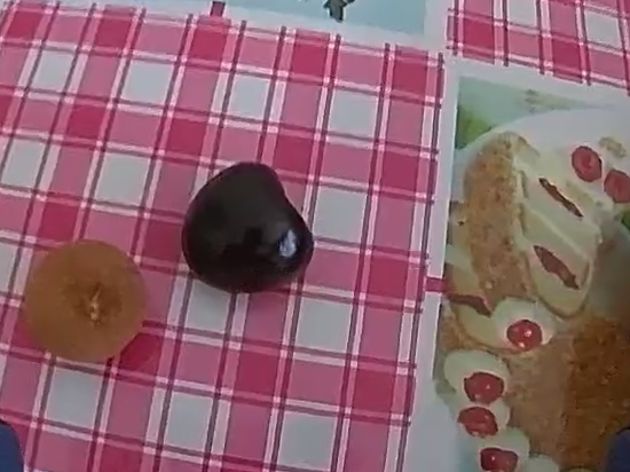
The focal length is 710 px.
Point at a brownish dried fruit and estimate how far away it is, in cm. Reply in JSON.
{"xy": [81, 299], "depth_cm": 13.4}
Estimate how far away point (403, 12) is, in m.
0.19
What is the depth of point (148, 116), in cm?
17.2
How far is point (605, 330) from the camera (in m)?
0.16
